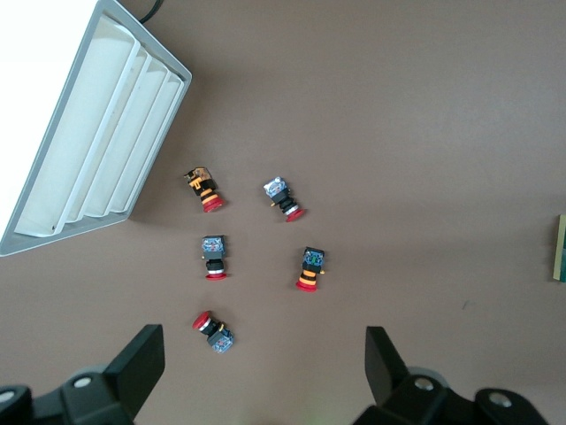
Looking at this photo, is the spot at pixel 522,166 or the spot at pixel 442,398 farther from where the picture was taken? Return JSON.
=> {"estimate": "spot at pixel 522,166"}
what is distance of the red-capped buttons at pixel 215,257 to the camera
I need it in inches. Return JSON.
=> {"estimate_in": 24.1}
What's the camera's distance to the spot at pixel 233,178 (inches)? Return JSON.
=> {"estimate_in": 24.3}
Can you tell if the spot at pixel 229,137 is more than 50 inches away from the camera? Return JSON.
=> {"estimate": false}
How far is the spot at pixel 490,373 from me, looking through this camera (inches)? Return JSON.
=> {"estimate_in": 25.9}
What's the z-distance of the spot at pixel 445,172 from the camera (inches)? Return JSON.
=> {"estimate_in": 24.0}
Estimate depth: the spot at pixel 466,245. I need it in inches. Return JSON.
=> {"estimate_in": 24.7}
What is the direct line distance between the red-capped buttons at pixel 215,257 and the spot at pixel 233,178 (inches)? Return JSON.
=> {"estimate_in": 5.7}
